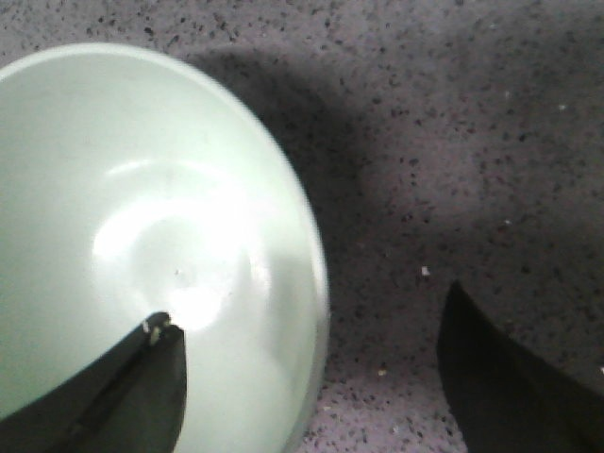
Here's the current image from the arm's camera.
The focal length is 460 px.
Given 10 centimeters, is point (40, 280) nearer the camera than that? Answer yes or no. no
Estimate how far from the lens point (99, 138) is. (Unit: cm) Somewhere near 15.8 centimeters.
Estimate depth: point (299, 95). (Unit: cm) It's roughly 17.0 centimeters from the lens.
Distance of point (99, 138) relative to point (324, 58) in cm? Straight line: 8.3 centimeters.
I want to know how far point (420, 109) is from the camera. (Unit: cm) Estimated at 15.9 centimeters.
What's the distance from my viewpoint to point (274, 73) in cm? Depth: 17.2 centimeters.
How far from the camera would you say point (324, 58) is in cm? Its depth is about 16.8 centimeters.
Estimate depth: point (365, 86). (Unit: cm) Close to 16.4 centimeters.
